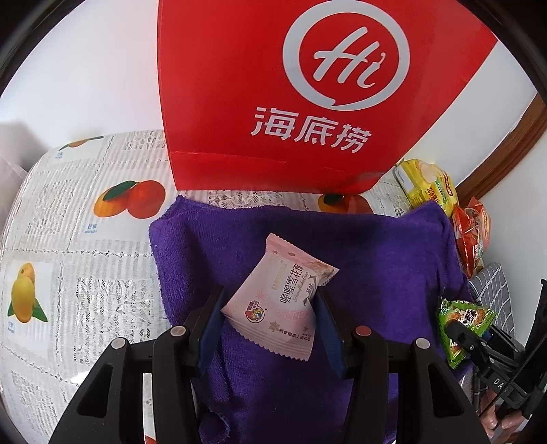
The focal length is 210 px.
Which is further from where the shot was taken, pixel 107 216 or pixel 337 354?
pixel 107 216

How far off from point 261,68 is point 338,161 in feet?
0.365

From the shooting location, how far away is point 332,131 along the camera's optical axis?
0.143m

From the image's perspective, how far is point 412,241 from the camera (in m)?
0.218

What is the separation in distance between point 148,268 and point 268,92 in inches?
6.23

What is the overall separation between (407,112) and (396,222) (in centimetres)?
12.1

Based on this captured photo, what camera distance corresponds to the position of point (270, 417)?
0.115m

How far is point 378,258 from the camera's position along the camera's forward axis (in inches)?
8.11

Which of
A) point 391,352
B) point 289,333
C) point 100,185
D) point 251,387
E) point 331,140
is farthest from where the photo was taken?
point 100,185

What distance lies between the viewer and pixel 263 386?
0.420 feet

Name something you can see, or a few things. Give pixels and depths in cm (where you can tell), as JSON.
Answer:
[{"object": "fruit-print tablecloth", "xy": [68, 239]}, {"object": "green packet", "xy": [483, 316]}, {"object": "pink snack packet", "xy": [279, 297], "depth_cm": 10.7}, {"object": "purple towel", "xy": [376, 260], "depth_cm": 20.5}, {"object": "red paper bag", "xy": [308, 85], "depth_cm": 10.5}]

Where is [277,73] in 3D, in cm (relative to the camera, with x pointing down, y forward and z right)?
(-9.7, 9.6, 0.4)

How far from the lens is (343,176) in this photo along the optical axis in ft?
0.658

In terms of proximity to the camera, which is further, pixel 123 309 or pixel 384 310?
pixel 384 310

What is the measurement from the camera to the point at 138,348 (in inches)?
2.49

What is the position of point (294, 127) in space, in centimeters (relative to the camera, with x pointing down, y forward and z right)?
(-8.0, 13.8, 1.8)

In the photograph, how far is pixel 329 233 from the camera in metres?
0.181

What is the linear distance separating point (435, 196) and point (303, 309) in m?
0.290
